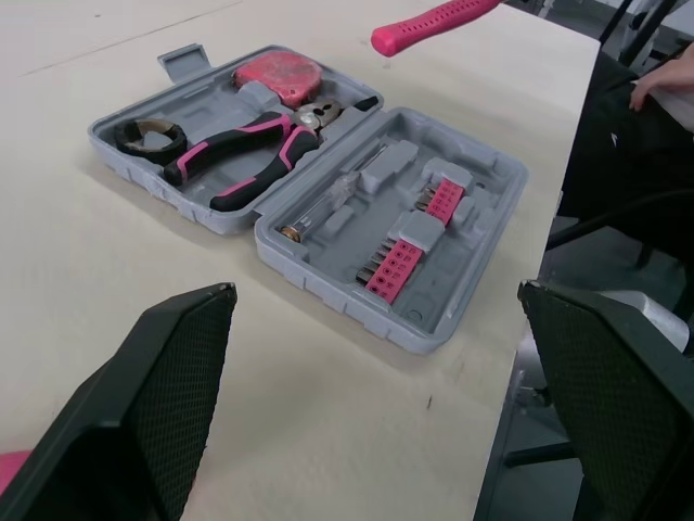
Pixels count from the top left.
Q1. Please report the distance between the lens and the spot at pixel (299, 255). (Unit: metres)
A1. 0.226 metres

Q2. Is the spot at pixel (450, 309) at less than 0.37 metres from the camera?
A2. yes

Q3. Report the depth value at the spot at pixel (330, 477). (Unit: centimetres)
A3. 17.9 centimetres

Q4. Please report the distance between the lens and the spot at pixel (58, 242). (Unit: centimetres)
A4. 22.8 centimetres

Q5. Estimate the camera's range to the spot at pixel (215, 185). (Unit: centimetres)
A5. 26.3 centimetres

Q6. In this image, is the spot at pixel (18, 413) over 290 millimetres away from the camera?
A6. no

